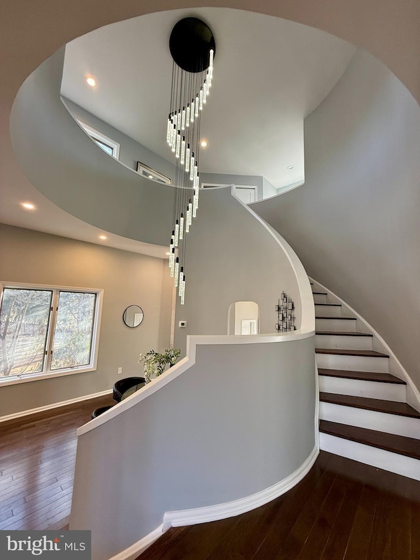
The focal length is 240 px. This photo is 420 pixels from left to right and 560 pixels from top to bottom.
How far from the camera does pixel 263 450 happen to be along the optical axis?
1913 millimetres

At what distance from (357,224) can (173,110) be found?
3908 mm

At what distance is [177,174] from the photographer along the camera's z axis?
241 inches

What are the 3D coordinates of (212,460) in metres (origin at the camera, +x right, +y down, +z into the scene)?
(0.02, 1.34, 1.76)

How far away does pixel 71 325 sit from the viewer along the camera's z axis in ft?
14.9

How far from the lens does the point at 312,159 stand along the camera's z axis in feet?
12.4

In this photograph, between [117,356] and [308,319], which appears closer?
[308,319]

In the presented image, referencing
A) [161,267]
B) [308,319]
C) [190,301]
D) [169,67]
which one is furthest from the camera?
[161,267]

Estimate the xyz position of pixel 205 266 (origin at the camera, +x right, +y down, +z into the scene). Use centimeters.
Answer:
(-9, -29, 495)

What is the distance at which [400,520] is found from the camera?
1705mm

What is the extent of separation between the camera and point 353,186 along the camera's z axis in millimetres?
2848

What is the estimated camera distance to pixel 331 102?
347 cm

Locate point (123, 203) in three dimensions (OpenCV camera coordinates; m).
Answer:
(-1.52, -1.34, 4.17)

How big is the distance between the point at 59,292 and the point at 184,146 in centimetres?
338

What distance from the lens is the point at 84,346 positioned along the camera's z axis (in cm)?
471

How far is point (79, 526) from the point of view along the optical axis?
1562 mm

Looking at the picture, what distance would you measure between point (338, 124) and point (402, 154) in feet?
5.23

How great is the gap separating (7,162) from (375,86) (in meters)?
3.59

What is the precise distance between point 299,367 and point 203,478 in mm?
1197

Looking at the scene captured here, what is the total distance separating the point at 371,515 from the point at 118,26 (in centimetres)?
573

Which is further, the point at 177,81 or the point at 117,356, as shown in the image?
the point at 117,356

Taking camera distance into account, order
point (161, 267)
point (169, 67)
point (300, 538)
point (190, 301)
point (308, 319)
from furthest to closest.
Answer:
point (161, 267)
point (190, 301)
point (169, 67)
point (308, 319)
point (300, 538)

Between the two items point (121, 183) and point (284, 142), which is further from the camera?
point (284, 142)
